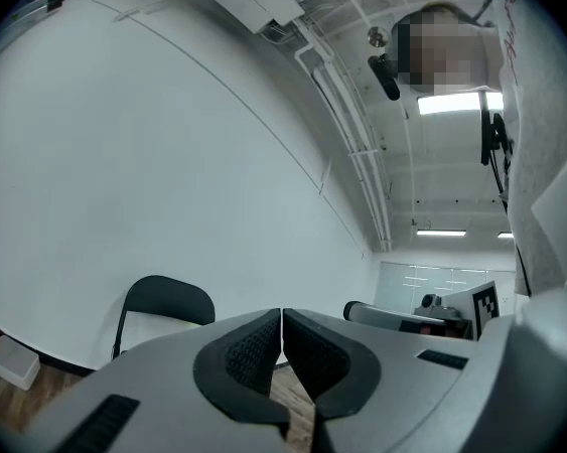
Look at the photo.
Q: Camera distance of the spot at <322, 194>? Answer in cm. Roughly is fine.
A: 179 centimeters
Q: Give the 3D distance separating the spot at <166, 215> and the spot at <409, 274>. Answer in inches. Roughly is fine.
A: 193 inches
